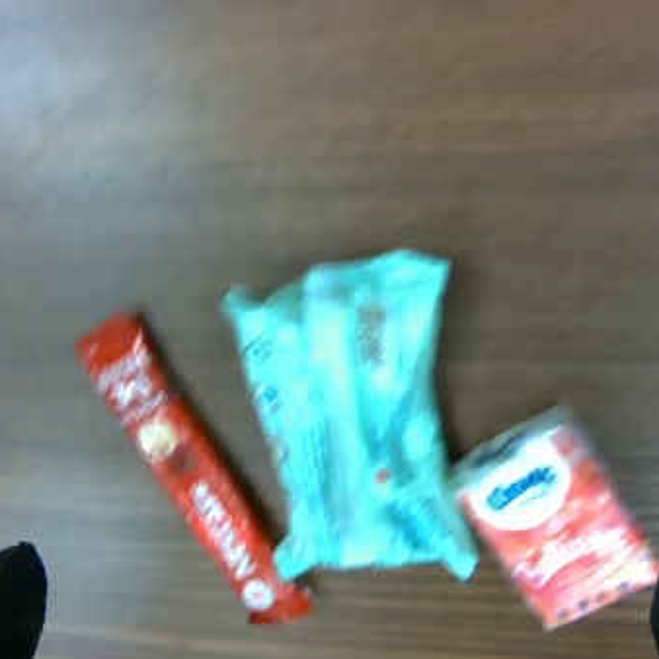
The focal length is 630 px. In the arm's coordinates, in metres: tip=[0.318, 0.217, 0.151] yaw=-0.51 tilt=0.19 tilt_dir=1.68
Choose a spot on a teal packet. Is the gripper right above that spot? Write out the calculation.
Teal packet: pixel (340, 334)
Where the gripper would land: (393, 347)
Error right in the image ≈ -0.019 m
Error up in the image ≈ 0.005 m
Image right, in the arm's axes = (cos(yaw), sin(yaw)) = (cos(-0.51), sin(-0.51)) = (0.873, -0.488)
Image up, in the arm's axes = (-sin(yaw), cos(yaw)) = (0.488, 0.873)
Move = error right × image right + error up × image up = -0.019 × (0.873, -0.488) + 0.005 × (0.488, 0.873) = (-0.014, 0.014) m
New position = tip + move = (0.318, 0.217) + (-0.014, 0.014) = (0.304, 0.231) m
Length of the move = √((-0.014)² + 0.014²) = 0.01980 m
Lined up (within 0.02 m)? 0.01980 < 0.02, so yes
